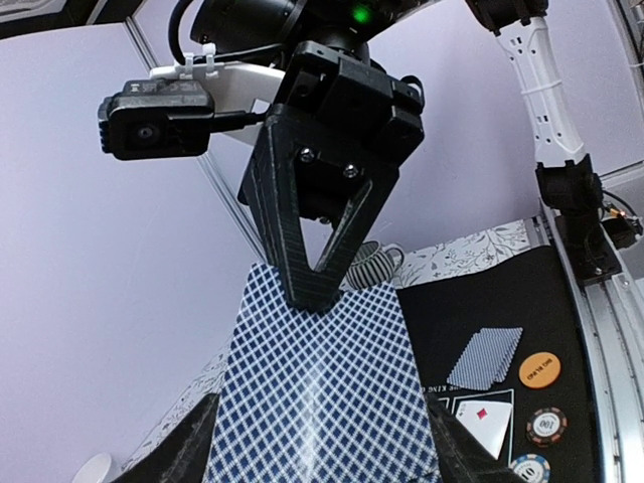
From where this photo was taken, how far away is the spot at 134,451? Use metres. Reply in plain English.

The range from the camera to the spot at 134,451 is 0.535 metres.

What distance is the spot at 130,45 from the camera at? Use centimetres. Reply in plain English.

In this image, the depth of the spot at 130,45 is roughly 78.1 centimetres.

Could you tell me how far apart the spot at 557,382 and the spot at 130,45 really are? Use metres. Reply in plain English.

The distance separating the spot at 557,382 and the spot at 130,45 is roughly 1.176 metres.

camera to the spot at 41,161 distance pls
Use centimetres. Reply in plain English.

From the viewpoint of this photo, the spot at 41,161 is 54.5 centimetres away.

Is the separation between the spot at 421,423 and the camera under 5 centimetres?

No.

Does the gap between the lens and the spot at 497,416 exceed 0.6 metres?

No.

